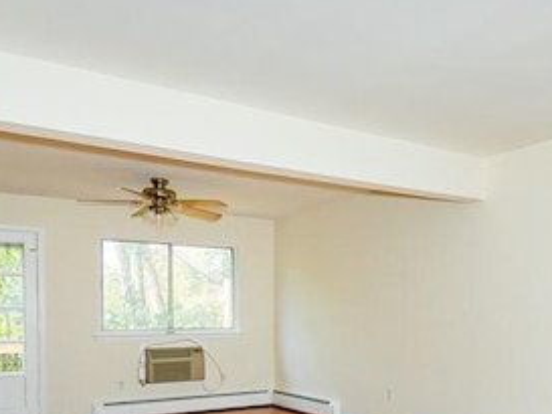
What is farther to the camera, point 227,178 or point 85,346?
point 85,346

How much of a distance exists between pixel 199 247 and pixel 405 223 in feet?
9.72

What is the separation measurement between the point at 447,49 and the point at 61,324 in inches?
214

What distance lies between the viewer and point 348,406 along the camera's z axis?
20.9 ft

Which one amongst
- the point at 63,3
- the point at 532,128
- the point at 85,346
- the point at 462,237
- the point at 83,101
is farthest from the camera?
the point at 85,346

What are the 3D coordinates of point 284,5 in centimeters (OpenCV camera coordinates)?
(5, -81, 270)

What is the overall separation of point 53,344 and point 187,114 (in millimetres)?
4158

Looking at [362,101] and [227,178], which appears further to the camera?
[227,178]

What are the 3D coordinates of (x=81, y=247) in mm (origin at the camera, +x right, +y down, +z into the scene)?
(-2056, 481, 7208)

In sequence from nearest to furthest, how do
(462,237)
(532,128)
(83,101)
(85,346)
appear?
(83,101) → (532,128) → (462,237) → (85,346)

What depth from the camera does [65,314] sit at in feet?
23.0

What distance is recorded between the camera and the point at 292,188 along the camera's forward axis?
6234 mm

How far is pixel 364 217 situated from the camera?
6.41 metres

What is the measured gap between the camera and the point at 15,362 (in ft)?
22.1

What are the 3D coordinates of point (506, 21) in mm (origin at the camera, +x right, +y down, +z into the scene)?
(1003, -800, 2676)

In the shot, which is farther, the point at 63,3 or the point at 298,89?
the point at 298,89

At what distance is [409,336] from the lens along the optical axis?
562 cm

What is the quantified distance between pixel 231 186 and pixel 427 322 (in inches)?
90.0

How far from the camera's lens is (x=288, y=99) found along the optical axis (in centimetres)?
379

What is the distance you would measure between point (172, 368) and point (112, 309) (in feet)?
3.11

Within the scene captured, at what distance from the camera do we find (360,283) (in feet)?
20.9

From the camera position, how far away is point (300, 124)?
162 inches

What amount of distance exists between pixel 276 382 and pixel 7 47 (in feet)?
18.4
